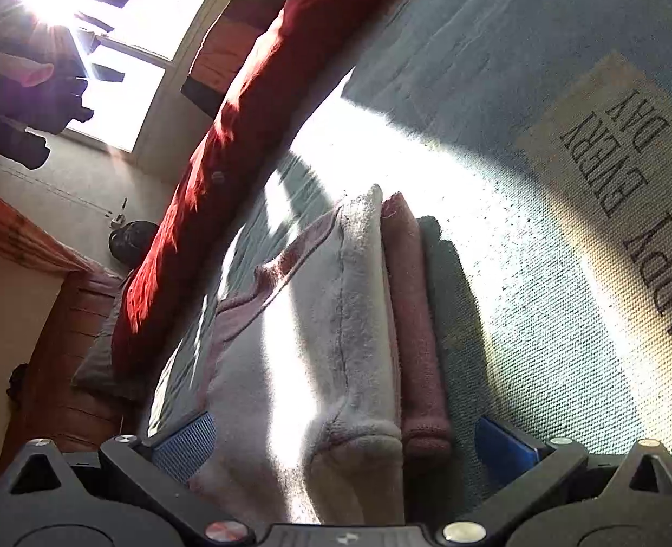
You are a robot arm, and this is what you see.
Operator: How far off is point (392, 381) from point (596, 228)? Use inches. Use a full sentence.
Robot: The vector from point (596, 228) to point (392, 381) has a length of 4.0 in.
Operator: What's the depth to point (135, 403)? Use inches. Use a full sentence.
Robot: The scene depth at point (135, 403) is 58.2 in.
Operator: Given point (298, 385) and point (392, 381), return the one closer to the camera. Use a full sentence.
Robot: Looking at point (298, 385) and point (392, 381), what sits nearer the lens is point (392, 381).
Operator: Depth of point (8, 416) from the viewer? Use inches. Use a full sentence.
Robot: Point (8, 416) appears at a camera distance of 46.2 in.
